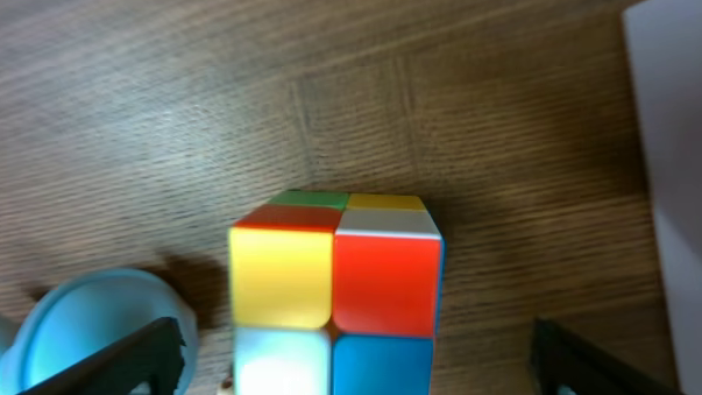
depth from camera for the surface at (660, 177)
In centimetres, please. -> About 12.5 centimetres
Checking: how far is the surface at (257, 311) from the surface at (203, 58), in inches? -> About 3.5 inches
